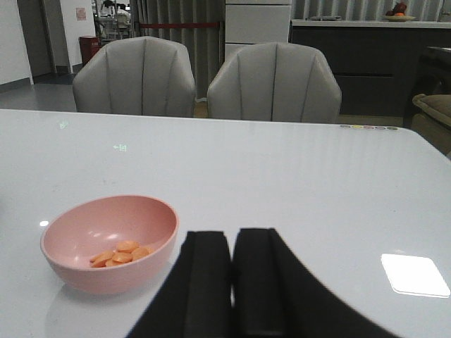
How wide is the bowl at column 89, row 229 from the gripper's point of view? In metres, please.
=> 0.128m.
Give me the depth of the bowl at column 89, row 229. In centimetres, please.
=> 40.6cm.
